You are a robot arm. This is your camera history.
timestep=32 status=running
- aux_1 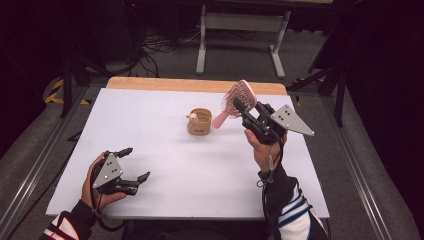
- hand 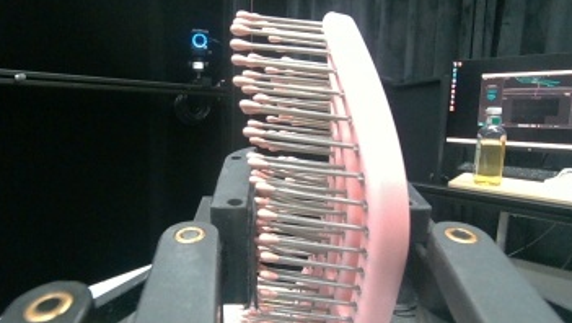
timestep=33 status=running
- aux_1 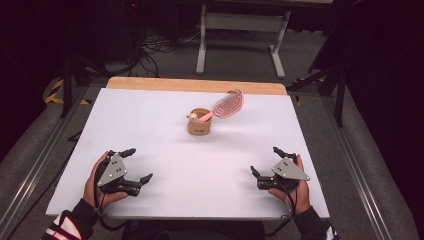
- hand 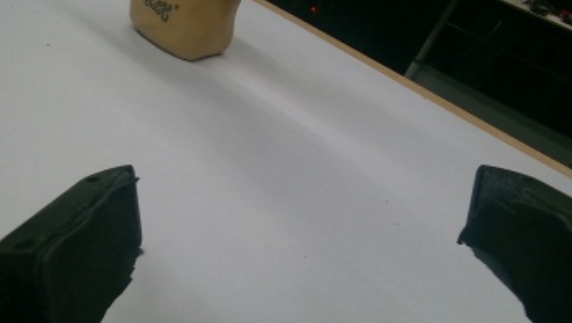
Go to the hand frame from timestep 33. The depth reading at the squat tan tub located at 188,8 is 0.25 m.
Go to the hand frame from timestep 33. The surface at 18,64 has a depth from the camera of 0.20 m.
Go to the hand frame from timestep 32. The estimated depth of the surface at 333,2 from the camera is 2.21 m.
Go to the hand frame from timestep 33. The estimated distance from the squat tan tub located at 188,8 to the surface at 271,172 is 0.14 m.
